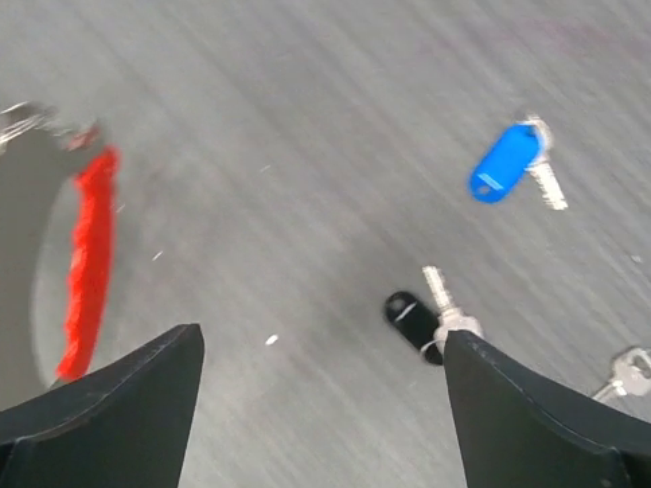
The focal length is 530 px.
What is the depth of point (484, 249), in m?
0.289
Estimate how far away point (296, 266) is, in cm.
29.3
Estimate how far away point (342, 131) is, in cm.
29.4
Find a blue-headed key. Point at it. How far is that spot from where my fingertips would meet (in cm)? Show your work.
Where the fingertips would meet: at (321, 340), depth ≈ 14.9 cm
Blue-headed key: at (519, 152), depth ≈ 28.6 cm
Ahead = object depth − fingertip depth = 28.6 − 14.9 = 13.7 cm
Right of the fingertips ≈ 10.5 cm
Down from the fingertips ≈ -8.5 cm
Total distance = √(ahead² + right² + down²) = √(13.7² + 10.5² + (-8.5)²) = 19.2 cm
